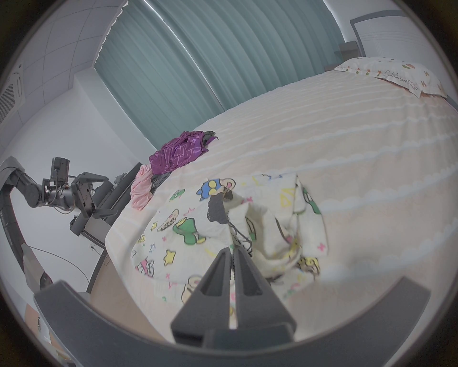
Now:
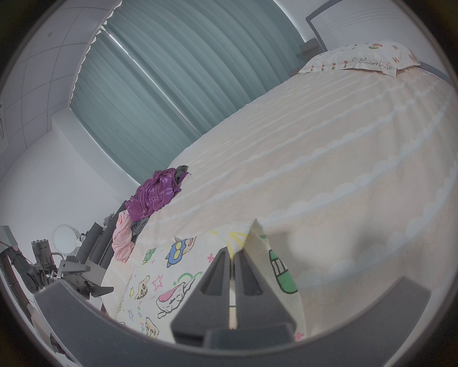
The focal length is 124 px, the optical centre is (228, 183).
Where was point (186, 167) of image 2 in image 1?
[213, 133]
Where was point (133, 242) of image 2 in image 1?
[151, 193]
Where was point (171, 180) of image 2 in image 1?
[199, 140]
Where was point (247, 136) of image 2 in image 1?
[279, 113]
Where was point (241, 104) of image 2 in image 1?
[271, 87]
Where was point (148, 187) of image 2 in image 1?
[175, 145]
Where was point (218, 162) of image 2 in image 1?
[250, 130]
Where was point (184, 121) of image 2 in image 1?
[212, 93]
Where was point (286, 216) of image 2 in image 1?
[312, 166]
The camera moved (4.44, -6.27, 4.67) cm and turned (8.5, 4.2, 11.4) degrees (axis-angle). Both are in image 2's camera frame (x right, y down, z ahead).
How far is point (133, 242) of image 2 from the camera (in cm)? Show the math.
Same point in image 1: (151, 193)
Lens distortion: too large to triangulate
Depth: about 41.3 cm
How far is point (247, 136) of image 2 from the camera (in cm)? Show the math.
Same point in image 1: (279, 113)
Lens distortion: too large to triangulate
Depth: about 39.2 cm
